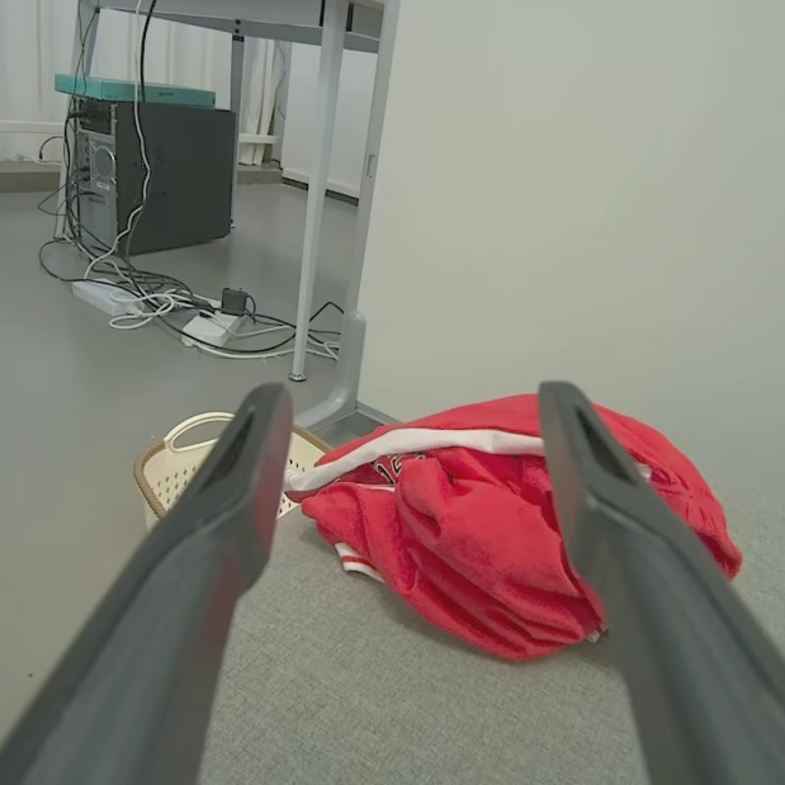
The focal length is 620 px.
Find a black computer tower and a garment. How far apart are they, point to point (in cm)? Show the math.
Black computer tower: at (190, 142), depth ≈ 180.6 cm
Garment: at (426, 497), depth ≈ 28.3 cm
Offset across the image ≈ 99.2 cm
Depth offset = 180.6 - 28.3 = 152.3 cm
Total distance = √(offset across the image² + depth offset²) = √(99.2² + 152.3²) = 181.8 cm
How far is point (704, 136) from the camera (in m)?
0.725
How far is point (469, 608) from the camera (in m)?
0.274
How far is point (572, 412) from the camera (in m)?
0.093
